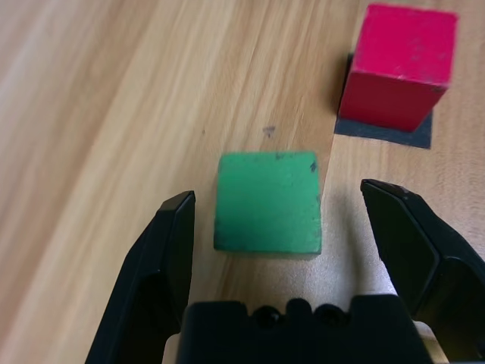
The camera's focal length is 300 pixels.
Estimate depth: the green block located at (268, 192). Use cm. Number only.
11.9
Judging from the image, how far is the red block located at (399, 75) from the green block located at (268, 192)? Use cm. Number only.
8.1
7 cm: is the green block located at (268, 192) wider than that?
no
